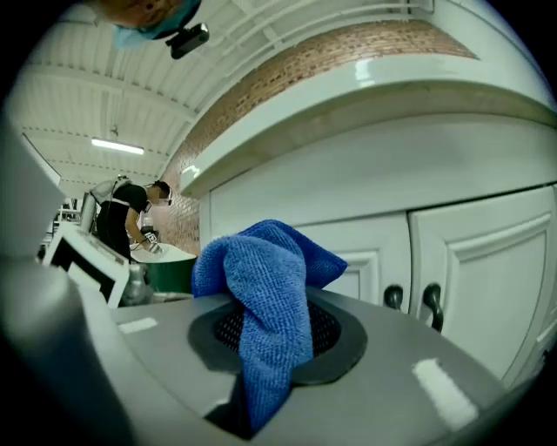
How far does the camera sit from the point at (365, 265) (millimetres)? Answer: 107 millimetres
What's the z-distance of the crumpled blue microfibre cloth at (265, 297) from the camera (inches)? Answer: 2.5 inches
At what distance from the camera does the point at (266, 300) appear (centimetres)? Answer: 6.3 centimetres
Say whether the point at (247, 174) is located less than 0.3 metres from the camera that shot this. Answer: yep
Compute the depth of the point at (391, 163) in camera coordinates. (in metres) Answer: 0.095 metres
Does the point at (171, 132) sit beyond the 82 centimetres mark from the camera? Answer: yep
